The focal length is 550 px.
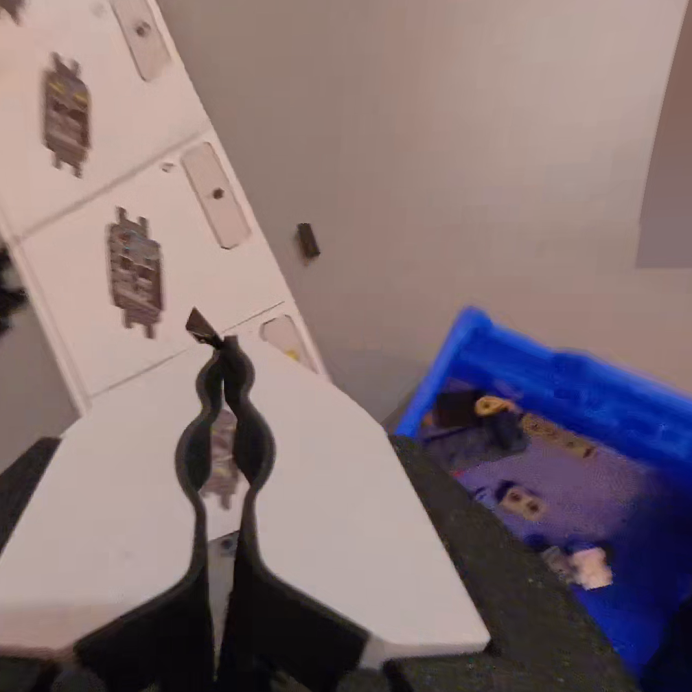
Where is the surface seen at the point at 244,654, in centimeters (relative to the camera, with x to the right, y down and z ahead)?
(-5.2, 15.2, 25.4)

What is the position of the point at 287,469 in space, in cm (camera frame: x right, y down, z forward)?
(-1.0, 2.0, 8.7)

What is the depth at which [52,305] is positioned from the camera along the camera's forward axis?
272 millimetres

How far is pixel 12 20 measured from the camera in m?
0.28

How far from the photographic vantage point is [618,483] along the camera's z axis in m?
0.27

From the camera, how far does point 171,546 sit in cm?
7.0

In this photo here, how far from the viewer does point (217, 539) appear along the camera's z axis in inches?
10.51

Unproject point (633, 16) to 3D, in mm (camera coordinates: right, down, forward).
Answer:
(113, -136, 279)

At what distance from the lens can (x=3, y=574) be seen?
0.06 meters

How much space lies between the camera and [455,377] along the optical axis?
266mm

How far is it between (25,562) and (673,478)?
0.879 feet

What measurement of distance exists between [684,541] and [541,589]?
0.23 m

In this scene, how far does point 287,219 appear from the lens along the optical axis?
27.7 cm

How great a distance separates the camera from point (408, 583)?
2.81 inches
